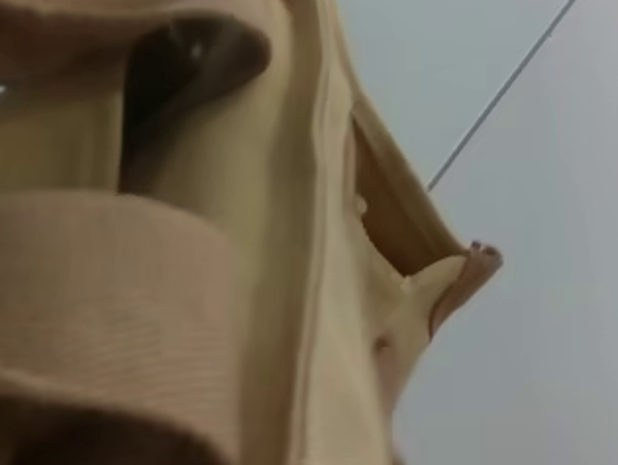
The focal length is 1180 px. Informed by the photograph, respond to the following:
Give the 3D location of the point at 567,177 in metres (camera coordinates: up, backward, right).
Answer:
(0.031, -0.679, 0.148)

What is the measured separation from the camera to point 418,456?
63.1cm

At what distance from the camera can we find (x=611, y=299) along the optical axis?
637mm

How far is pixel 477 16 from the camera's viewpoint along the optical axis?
75.2cm

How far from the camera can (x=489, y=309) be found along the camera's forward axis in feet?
2.155

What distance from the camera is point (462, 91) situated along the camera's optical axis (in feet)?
2.394

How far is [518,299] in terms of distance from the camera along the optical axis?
654mm

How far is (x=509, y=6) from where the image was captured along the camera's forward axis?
748mm

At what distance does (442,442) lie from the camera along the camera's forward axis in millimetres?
631

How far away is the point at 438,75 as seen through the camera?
0.741 meters
